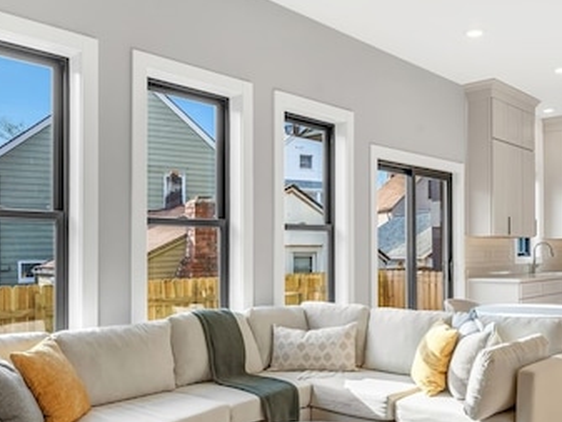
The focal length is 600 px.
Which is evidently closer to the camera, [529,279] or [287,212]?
[287,212]

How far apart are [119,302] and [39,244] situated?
538 mm

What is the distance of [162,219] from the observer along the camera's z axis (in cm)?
407

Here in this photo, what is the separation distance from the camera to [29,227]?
11.6 ft

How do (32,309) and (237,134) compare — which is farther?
(237,134)

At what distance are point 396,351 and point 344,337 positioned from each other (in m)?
0.35

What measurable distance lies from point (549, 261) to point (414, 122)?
376 cm

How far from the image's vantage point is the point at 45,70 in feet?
12.1

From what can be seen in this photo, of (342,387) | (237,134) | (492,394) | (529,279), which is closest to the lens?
(492,394)

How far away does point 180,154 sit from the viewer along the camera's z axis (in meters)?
4.22

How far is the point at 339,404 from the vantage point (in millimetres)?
3411

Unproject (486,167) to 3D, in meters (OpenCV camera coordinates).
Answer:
(2.21, -0.47, 6.29)

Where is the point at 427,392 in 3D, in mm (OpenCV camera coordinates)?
(808, 1003, 3181)

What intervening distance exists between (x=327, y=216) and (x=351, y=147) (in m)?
0.62

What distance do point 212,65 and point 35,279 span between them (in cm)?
177

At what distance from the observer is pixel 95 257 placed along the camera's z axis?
3.55 meters

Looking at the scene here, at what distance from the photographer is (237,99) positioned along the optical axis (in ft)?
14.5

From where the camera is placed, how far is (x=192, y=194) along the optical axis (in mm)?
4270

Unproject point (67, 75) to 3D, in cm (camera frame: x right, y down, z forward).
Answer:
(-119, -76, 368)

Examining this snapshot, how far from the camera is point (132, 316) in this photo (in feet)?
12.2

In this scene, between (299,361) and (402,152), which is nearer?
(299,361)

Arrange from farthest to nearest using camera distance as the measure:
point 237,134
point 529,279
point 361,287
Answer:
point 529,279 > point 361,287 > point 237,134

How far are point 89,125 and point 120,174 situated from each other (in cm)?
32
